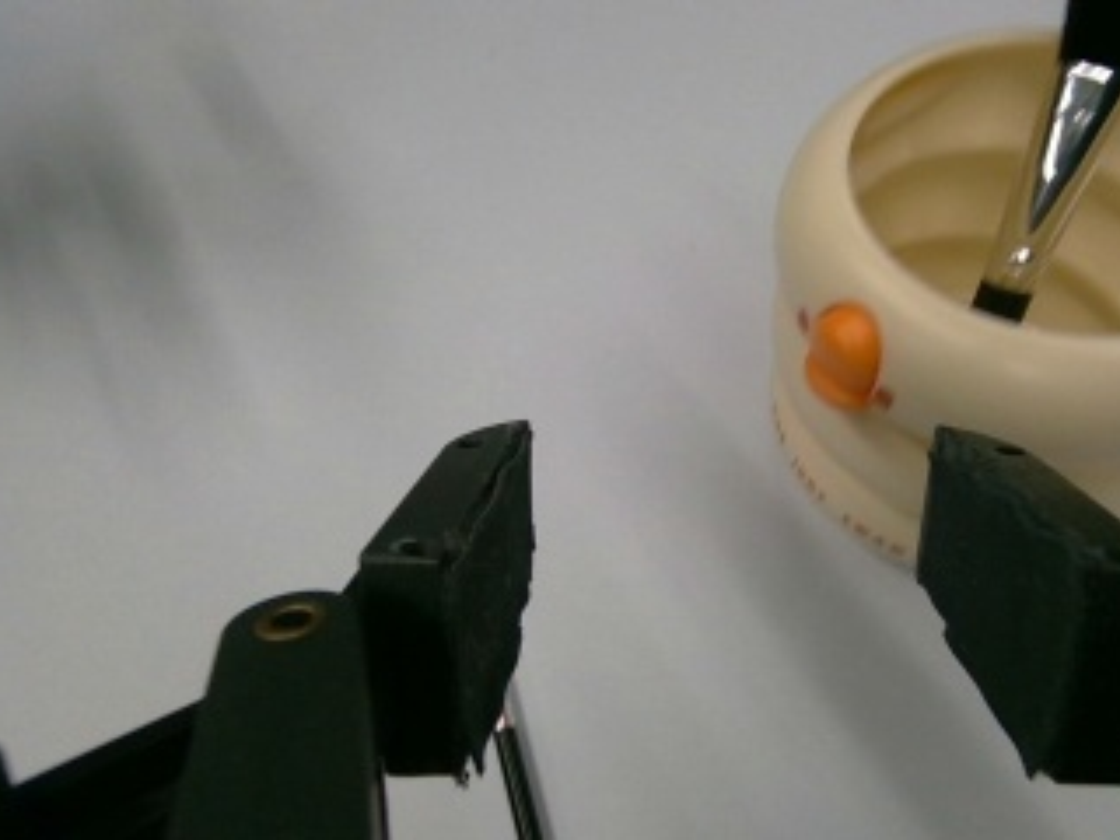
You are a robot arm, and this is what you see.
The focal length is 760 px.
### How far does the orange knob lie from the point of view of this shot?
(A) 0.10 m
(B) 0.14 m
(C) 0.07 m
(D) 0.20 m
(B) 0.14 m

